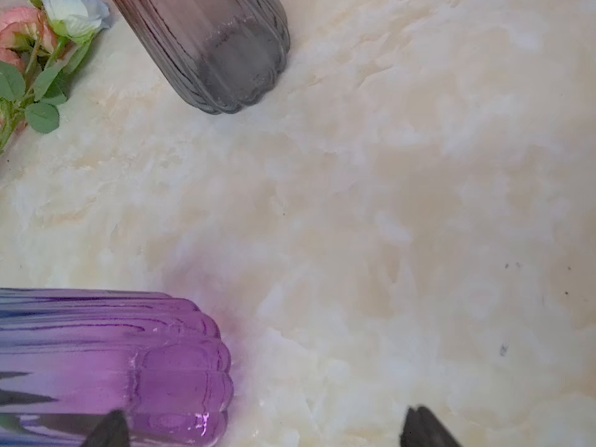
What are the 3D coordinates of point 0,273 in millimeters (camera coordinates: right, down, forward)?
(-280, 44, 380)

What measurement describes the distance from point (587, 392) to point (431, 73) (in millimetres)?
184

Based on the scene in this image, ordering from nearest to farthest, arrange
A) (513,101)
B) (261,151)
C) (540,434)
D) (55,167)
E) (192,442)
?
(540,434)
(192,442)
(513,101)
(261,151)
(55,167)

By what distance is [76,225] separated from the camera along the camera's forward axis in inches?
14.22

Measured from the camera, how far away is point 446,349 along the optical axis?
0.767 ft

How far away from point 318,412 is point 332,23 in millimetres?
256

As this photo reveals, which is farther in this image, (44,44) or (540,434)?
(44,44)

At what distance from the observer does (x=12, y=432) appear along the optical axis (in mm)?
151

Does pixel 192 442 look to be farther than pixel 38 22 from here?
No

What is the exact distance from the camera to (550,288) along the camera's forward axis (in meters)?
0.225

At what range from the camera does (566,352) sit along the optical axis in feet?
0.710

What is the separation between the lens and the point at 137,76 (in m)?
0.390

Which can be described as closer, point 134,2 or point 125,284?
point 134,2

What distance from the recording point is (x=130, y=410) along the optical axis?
19.8 centimetres

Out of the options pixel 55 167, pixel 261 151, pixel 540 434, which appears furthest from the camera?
pixel 55 167

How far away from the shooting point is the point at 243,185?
1.014 feet

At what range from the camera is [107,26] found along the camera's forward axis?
1.408ft

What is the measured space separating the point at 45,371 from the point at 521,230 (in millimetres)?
235

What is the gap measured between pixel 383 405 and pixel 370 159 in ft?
0.445

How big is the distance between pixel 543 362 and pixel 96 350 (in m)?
0.208

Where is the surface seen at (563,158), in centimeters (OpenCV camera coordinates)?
(14.1, -3.4, 23.9)

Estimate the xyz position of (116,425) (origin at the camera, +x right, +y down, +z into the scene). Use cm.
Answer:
(-3.8, 3.9, 8.8)

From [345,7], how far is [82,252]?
0.286 m
